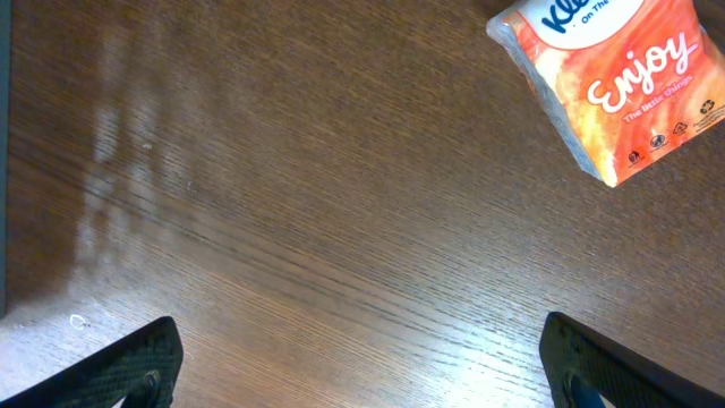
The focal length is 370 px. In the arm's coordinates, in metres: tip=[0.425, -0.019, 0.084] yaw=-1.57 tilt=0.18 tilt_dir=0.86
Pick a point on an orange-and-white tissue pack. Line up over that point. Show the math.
Orange-and-white tissue pack: pixel (617, 58)
Spot straight below the gripper: (387, 212)
Offset right in the picture ≈ 0.073 m
Offset up in the picture ≈ 0.070 m
Picture right, in the arm's axes = (cos(yaw), sin(yaw)) = (cos(-1.57), sin(-1.57)) = (0.001, -1.000)
Picture up, in the arm's axes = (-sin(yaw), cos(yaw)) = (1.000, 0.001)
Move = offset right × picture right + offset up × picture up = 0.073 × (0.001, -1.000) + 0.070 × (1.000, 0.001) = (0.070, -0.073) m
Goal = tip + move = (0.425, -0.019) + (0.070, -0.073) = (0.495, -0.092) m
Distance to move = √(0.070² + (-0.073)²) = 0.101 m
Lined up to begin with (within 0.02 m)? 0.101 ≥ 0.02, so no
